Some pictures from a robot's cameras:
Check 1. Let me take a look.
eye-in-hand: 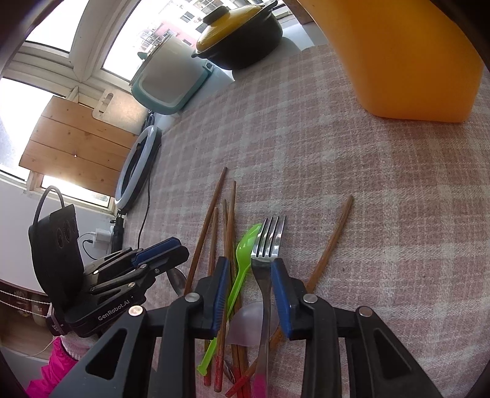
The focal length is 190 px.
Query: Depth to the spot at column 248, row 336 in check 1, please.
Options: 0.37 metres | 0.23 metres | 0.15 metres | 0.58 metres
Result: 0.15 metres
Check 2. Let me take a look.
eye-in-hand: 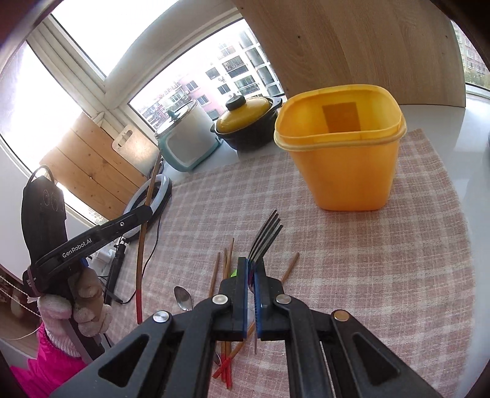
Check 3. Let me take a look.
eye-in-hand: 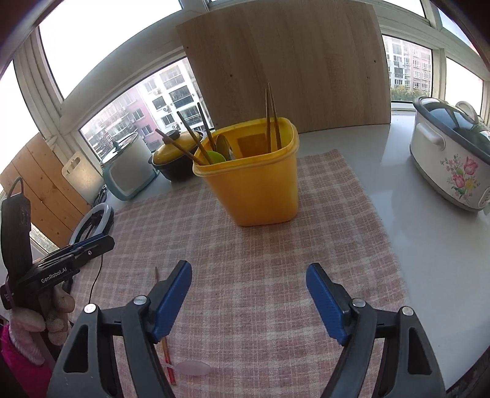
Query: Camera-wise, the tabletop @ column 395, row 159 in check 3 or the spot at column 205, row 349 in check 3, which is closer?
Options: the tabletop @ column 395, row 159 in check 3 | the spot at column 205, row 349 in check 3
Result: the spot at column 205, row 349 in check 3
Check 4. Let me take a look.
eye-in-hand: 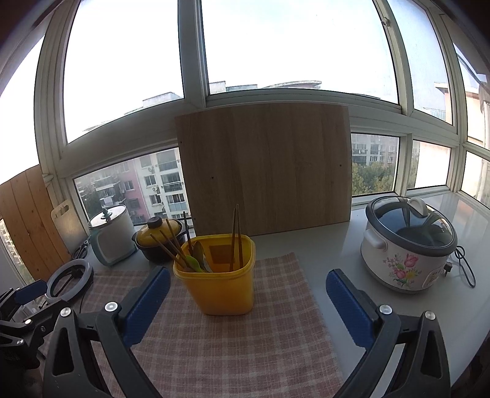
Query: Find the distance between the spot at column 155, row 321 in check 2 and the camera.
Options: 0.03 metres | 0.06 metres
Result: 0.06 metres
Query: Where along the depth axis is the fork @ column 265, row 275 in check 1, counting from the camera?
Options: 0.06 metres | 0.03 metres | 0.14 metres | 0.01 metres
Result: 0.14 metres
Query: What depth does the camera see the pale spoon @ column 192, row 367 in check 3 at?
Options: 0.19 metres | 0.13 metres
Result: 0.19 metres
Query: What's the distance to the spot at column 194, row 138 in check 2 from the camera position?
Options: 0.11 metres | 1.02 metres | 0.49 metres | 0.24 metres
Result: 0.49 metres
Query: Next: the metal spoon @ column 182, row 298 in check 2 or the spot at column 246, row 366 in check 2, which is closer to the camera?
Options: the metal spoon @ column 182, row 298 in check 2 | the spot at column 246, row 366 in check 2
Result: the spot at column 246, row 366 in check 2
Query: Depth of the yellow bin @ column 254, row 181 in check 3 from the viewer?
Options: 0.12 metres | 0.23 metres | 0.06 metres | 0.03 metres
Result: 0.23 metres
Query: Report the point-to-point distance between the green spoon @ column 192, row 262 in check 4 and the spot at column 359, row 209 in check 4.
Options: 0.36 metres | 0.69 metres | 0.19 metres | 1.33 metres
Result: 0.69 metres
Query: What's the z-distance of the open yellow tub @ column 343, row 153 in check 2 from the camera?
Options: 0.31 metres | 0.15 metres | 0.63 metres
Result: 0.15 metres
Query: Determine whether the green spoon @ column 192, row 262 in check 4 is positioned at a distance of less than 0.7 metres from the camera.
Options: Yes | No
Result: Yes
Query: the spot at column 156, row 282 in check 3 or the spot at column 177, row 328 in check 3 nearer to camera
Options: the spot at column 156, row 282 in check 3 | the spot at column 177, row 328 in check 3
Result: the spot at column 177, row 328 in check 3
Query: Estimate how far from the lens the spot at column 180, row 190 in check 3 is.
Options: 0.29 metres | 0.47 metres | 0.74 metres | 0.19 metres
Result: 0.47 metres
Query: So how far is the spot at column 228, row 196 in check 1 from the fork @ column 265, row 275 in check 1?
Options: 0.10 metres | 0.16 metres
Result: 0.10 metres
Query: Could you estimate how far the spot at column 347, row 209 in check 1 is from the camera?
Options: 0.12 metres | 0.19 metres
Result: 0.12 metres
